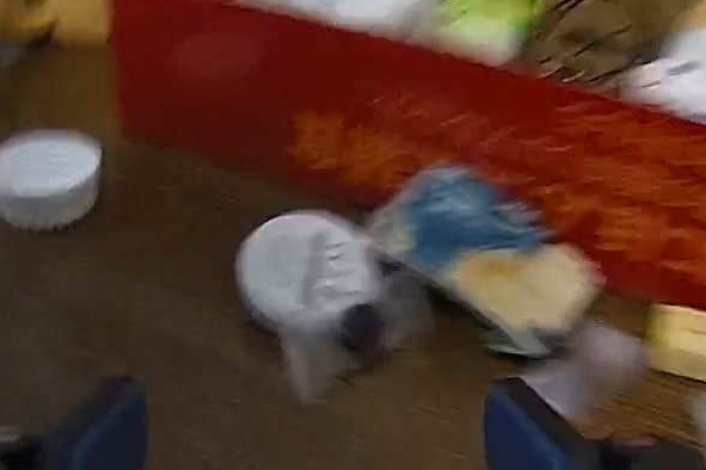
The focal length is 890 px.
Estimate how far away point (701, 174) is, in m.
0.25
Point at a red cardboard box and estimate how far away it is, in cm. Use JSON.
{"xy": [556, 161], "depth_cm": 27.0}
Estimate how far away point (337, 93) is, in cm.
29.8
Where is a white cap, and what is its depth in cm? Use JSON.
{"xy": [45, 174], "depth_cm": 29.6}
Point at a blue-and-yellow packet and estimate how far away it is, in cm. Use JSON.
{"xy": [471, 234], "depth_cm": 26.4}
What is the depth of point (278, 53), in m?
0.30
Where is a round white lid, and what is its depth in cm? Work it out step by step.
Position in the image: (306, 270)
Edge pixels: (238, 285), (374, 251)
Size in the image = √((374 - 238)² + (285 - 251)²) = 140 px
Actual size ≈ 4.1 cm
Depth = focal length × actual size / size in the image = 890 × 4.1 / 140 = 26.1 cm
